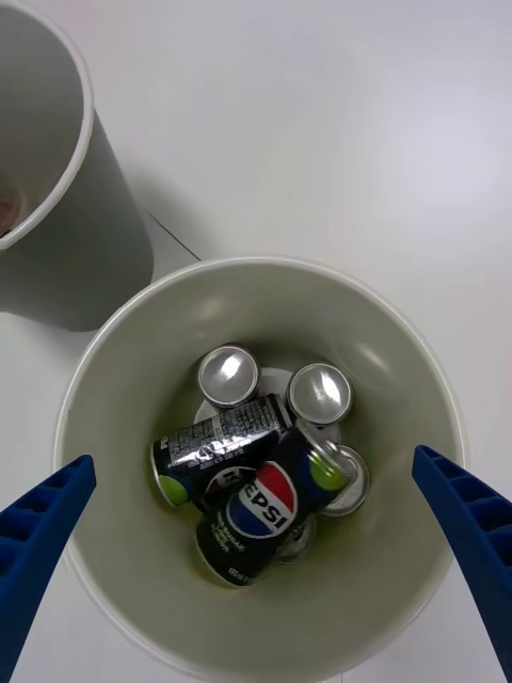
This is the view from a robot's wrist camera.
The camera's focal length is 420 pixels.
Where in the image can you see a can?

(x=259, y=502)

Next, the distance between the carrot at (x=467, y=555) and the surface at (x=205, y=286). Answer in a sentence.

I can't see the carrot here.

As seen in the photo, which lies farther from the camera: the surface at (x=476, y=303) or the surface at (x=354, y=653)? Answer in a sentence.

The farther one is the surface at (x=476, y=303).

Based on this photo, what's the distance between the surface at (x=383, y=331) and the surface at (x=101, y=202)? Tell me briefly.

Around 22.1cm, point to point.

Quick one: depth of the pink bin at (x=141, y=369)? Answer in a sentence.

I can't see the pink bin here.

